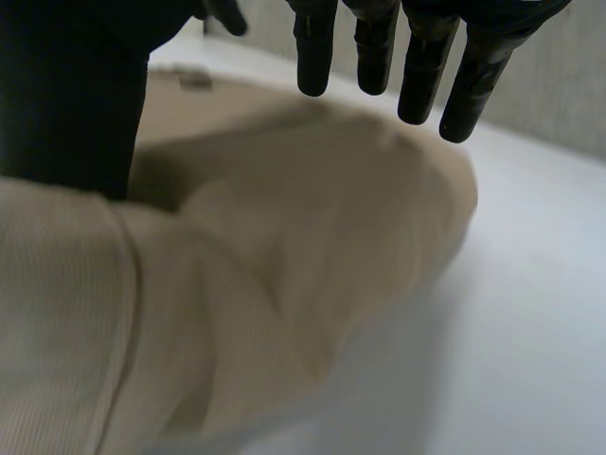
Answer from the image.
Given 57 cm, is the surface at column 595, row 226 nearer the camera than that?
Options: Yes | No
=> Yes
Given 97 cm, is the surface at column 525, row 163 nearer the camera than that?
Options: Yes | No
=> Yes
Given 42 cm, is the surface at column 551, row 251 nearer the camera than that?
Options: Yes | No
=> Yes
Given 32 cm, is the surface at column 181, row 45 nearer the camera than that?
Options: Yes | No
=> No
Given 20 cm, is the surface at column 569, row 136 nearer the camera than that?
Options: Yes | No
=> No
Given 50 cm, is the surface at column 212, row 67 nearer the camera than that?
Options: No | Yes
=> No
